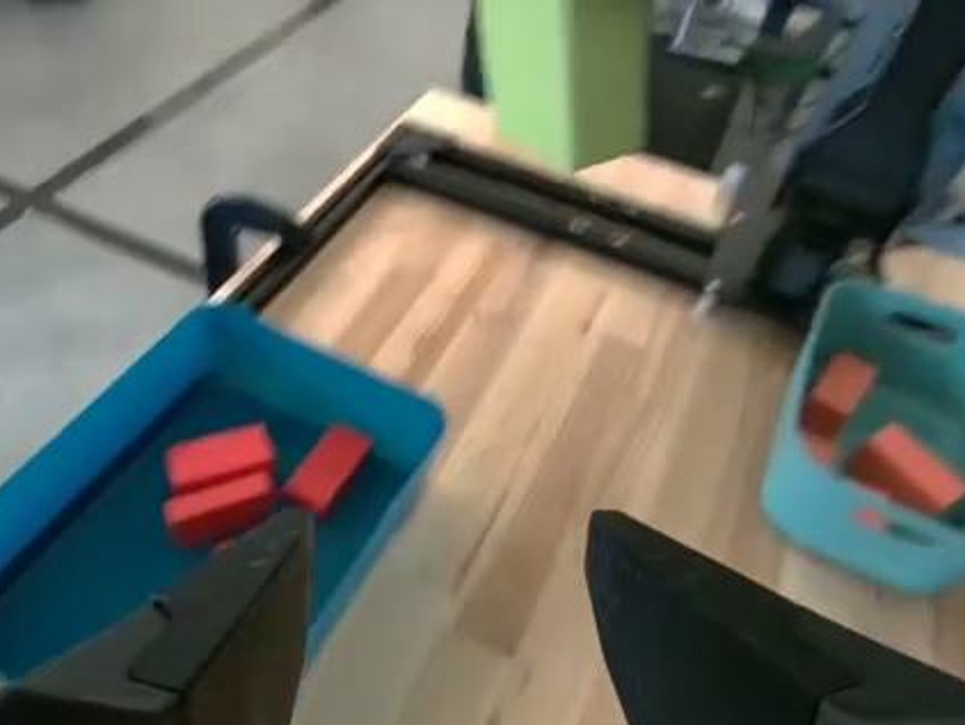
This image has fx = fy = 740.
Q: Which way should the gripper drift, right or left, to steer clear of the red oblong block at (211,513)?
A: right
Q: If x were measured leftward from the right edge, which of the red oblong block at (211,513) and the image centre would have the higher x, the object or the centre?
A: the object
